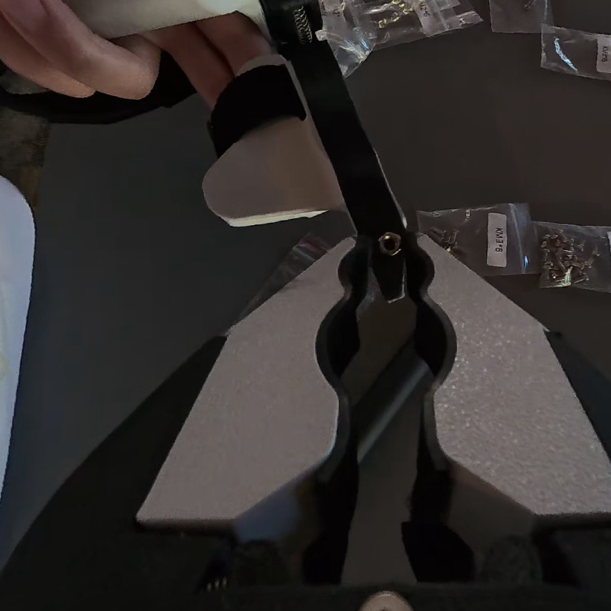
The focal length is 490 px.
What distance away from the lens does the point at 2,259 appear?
0.247m

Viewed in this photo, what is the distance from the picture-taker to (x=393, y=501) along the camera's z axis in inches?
8.37

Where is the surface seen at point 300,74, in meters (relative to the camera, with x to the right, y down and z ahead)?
(0.000, -0.080, 0.168)

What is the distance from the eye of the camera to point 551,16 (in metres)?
0.290

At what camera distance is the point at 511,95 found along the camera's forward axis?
0.897ft

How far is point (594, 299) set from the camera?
22.9 centimetres

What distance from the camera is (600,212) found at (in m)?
0.244

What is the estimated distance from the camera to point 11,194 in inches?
10.67

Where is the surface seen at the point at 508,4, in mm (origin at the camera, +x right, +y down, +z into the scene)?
(135, -199, 295)

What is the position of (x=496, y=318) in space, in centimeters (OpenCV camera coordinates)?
(3.9, 0.3, 9.4)

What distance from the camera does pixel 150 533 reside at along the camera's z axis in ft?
0.226

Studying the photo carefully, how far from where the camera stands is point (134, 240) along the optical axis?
0.265 m
